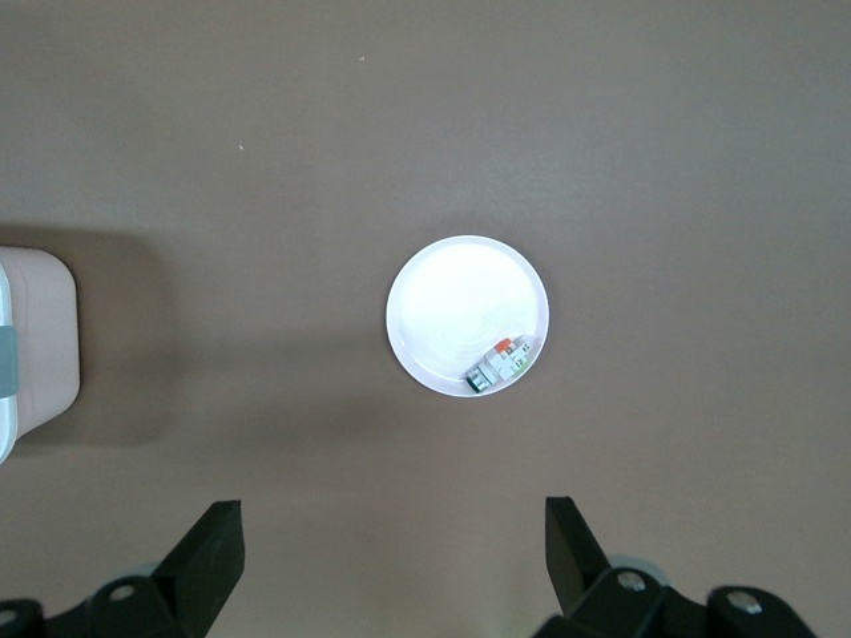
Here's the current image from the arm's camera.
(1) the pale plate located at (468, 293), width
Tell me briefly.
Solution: In reality, the pale plate located at (468, 293) is 18.3 cm wide.
